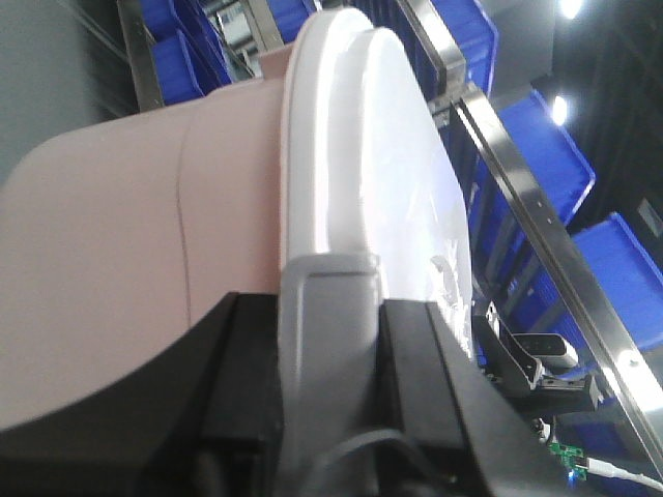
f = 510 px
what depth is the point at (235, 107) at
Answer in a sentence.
In camera coordinates, the point at (235, 107) has a depth of 6.3 inches.
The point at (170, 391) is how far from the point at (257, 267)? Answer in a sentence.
A string stretched from the point at (257, 267) to the point at (170, 391) would measure 2.5 inches.
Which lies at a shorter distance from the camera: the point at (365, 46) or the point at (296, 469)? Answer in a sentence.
From the camera's viewpoint, the closer of the point at (365, 46) and the point at (296, 469) is the point at (296, 469).
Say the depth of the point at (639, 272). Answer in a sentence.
The distance between the lens and the point at (639, 272) is 43.7 inches.
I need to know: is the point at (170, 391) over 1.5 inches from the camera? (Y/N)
Y
